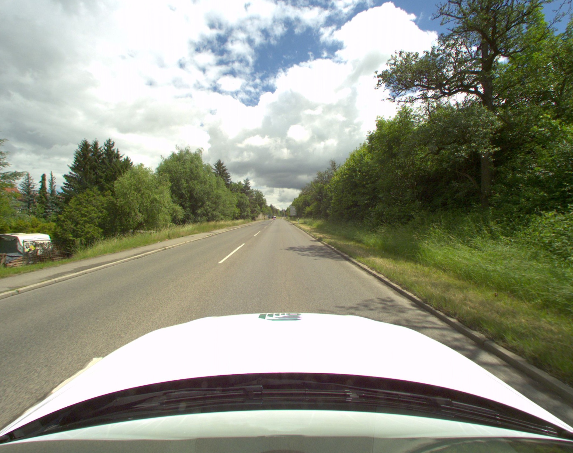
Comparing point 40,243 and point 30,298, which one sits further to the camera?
point 40,243

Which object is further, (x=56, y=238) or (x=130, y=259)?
(x=56, y=238)

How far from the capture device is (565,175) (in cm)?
837

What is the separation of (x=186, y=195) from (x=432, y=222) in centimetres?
3202

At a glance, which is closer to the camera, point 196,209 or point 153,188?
point 153,188

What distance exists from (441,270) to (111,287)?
8.34 meters

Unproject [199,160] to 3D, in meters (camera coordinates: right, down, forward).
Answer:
(-13.75, -10.26, 40.17)

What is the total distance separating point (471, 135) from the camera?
30.1 ft

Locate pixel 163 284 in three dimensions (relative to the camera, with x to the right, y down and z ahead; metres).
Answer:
(-2.82, 1.31, 5.95)

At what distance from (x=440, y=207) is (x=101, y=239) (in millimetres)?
23667

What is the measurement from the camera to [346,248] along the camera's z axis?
1035cm

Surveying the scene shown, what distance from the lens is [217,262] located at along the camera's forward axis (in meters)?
8.80

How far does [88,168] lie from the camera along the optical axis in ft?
135

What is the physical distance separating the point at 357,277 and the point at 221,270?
3.61 metres

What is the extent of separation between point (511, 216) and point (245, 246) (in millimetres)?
10406

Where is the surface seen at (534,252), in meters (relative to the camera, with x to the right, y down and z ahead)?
(6.04, 0.61, 6.67)

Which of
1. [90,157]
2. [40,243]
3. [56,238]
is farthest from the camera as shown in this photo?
[90,157]

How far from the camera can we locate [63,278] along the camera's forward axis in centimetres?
733

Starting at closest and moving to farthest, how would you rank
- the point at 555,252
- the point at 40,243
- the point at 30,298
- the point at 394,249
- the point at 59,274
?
the point at 30,298 → the point at 555,252 → the point at 59,274 → the point at 394,249 → the point at 40,243

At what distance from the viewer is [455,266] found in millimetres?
6623

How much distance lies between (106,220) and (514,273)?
80.9 feet

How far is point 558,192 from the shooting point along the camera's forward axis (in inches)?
335

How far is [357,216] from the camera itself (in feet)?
71.4
